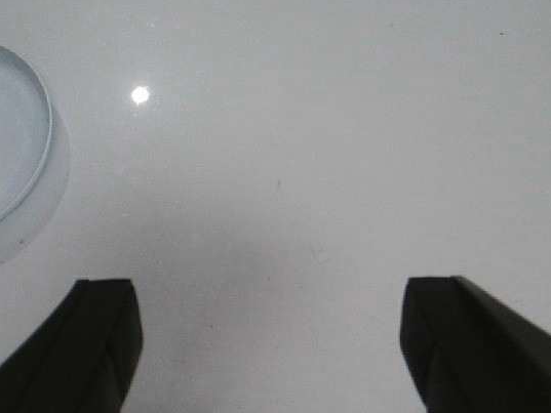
Prompt: At what distance from the camera does the spot at pixel (267,101) appear?
Response: 42.9 cm

Prompt: Compare the depth of the spot at pixel (427,14) and the spot at pixel (190,189); which is closer to the camera?
Response: the spot at pixel (190,189)

Prompt: distance camera the spot at pixel (264,194)
Response: 40.3 cm

Prompt: From the camera, how far is the spot at pixel (534,115)?
Response: 43.7 cm

Prompt: camera to the spot at pixel (342,168) distance pls
Response: 41.3 cm

